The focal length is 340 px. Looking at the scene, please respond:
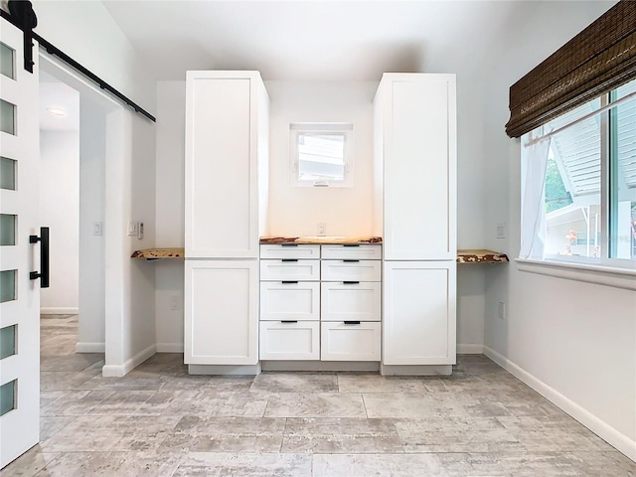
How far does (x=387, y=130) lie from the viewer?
95.1 inches

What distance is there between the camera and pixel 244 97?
2438 millimetres

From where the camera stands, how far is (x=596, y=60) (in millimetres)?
1651

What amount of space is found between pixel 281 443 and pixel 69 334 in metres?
3.06

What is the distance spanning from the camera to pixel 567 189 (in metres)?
2.09

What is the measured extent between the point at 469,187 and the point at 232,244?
80.5 inches

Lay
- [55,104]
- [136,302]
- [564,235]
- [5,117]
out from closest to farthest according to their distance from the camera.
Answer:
[5,117] → [564,235] → [136,302] → [55,104]

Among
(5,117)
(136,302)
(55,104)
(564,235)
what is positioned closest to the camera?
(5,117)

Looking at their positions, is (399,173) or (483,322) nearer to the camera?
(399,173)

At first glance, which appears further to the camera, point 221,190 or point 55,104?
point 55,104

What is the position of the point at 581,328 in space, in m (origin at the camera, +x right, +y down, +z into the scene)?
(1.44, 0.49, 1.86)

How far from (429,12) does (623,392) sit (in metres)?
2.51

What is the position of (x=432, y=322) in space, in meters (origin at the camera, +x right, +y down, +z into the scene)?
(0.82, 0.60, 2.45)

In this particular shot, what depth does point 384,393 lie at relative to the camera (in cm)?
220

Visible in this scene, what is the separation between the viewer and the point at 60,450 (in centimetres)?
160

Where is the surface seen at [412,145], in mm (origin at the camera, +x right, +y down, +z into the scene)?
(673, -659, 2422)

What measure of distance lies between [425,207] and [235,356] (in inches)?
68.2

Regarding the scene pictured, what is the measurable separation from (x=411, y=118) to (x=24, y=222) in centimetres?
233

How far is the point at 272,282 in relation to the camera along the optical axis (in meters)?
2.49

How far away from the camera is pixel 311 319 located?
250cm

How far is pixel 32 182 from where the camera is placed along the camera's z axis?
5.36ft

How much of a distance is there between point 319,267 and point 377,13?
1834mm

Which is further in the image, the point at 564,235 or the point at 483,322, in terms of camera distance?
the point at 483,322
